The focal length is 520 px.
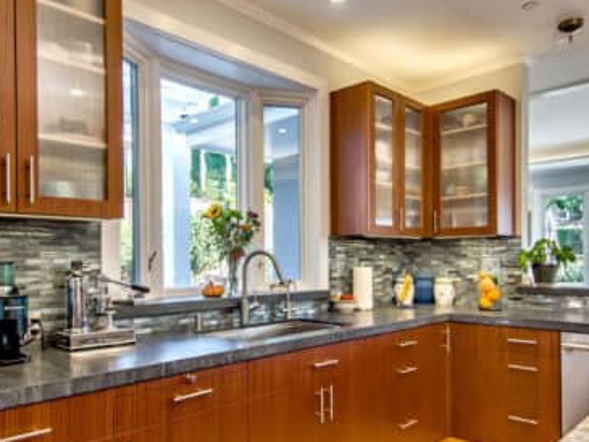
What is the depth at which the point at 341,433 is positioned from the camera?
247cm

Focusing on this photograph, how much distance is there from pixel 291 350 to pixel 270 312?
0.77m

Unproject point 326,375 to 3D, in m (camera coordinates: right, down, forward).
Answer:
(0.15, 0.71, 2.39)

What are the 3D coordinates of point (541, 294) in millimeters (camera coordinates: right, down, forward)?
(1648, 490, 3446)

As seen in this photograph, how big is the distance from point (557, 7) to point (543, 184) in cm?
559

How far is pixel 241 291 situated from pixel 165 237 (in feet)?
1.67

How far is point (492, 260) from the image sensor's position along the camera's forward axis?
3718 millimetres

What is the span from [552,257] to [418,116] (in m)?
1.34

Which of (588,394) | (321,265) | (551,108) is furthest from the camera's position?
(551,108)

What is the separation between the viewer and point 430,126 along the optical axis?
3811mm

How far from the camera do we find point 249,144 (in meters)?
3.23

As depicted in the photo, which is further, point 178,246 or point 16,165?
point 178,246

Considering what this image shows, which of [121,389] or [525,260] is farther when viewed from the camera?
[525,260]

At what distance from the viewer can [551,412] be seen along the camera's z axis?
113 inches

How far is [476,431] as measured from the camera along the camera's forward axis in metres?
3.14

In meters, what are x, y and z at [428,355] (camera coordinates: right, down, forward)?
(0.80, 0.80, 3.07)

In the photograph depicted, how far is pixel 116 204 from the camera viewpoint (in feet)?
6.52

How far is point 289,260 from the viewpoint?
11.2 feet

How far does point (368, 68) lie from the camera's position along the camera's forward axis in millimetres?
3771

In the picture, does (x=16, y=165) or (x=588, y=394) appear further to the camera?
(x=588, y=394)

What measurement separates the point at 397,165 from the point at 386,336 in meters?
1.23

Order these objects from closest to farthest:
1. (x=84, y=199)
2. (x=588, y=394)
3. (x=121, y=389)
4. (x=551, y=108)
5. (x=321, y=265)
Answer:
1. (x=121, y=389)
2. (x=84, y=199)
3. (x=588, y=394)
4. (x=321, y=265)
5. (x=551, y=108)

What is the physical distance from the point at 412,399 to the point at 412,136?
1800mm
